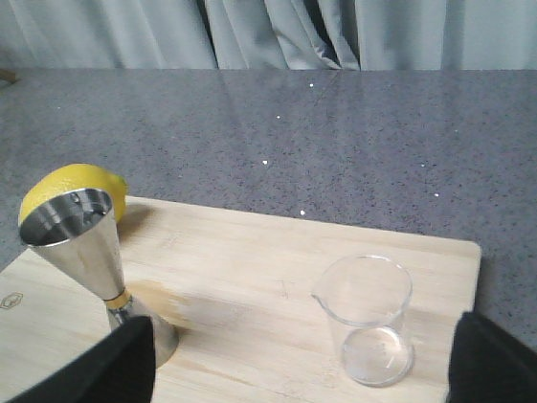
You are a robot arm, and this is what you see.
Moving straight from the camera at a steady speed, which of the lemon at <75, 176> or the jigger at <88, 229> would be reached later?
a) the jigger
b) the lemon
b)
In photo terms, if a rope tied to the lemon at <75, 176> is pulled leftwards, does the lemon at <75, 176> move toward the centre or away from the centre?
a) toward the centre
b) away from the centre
b)
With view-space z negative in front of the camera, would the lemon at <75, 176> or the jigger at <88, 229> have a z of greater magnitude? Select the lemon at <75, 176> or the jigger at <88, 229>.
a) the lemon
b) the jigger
a)
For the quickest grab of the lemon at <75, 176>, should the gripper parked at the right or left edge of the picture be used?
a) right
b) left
b)
